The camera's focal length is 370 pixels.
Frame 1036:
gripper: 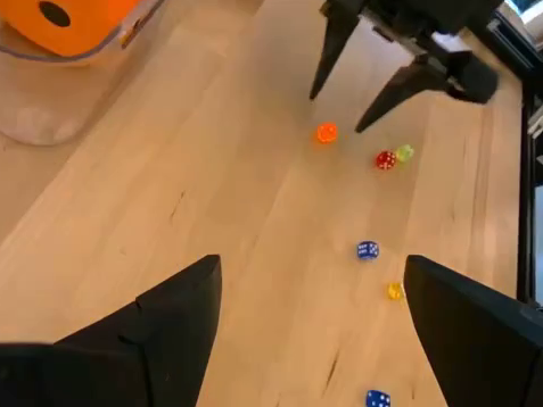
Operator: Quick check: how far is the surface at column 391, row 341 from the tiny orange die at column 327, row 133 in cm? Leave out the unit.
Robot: 22.7
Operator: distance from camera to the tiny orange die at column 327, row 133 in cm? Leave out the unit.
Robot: 41.0
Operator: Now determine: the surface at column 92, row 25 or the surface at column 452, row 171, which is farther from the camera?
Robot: surface at column 452, row 171
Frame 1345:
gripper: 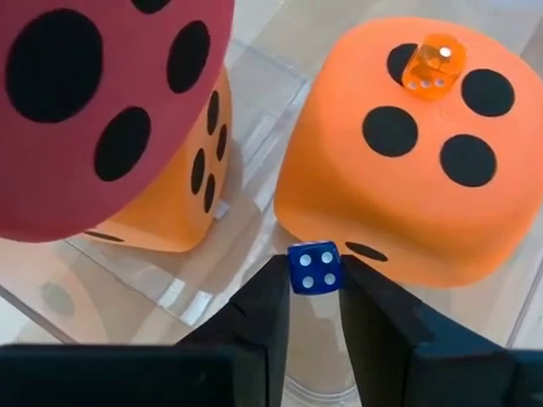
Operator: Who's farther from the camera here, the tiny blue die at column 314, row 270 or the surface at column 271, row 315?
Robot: tiny blue die at column 314, row 270
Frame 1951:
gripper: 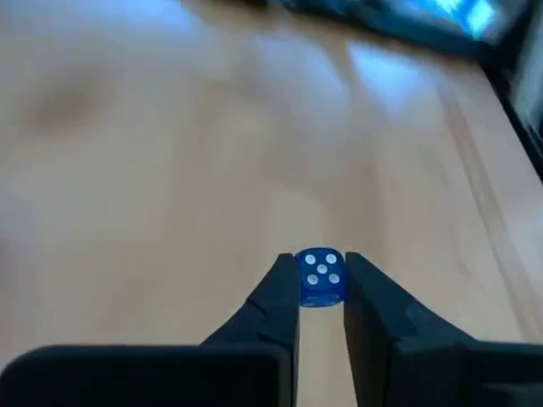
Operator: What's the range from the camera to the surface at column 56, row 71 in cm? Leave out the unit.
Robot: 34.7
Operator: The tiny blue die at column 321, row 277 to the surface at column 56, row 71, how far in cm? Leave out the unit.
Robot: 35.9
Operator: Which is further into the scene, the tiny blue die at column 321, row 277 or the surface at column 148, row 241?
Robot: surface at column 148, row 241
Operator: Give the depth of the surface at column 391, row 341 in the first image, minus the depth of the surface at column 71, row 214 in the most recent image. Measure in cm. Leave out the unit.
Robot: 11.1
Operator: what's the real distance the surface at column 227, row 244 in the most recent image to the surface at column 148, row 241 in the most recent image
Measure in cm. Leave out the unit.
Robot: 5.2
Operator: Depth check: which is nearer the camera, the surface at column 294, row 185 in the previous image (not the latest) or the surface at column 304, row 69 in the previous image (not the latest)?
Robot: surface at column 294, row 185 in the previous image (not the latest)
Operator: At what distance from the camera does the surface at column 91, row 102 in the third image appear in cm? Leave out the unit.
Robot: 32.6
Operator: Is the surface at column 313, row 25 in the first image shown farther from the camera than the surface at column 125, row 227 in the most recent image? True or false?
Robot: true
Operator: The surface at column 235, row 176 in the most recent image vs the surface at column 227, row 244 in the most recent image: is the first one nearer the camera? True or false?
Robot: false
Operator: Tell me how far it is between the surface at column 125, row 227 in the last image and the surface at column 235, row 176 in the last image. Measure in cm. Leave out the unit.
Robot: 9.1
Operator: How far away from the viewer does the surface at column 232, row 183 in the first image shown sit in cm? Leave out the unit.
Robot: 33.1
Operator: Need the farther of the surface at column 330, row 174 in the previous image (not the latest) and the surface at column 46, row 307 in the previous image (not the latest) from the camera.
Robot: surface at column 46, row 307 in the previous image (not the latest)
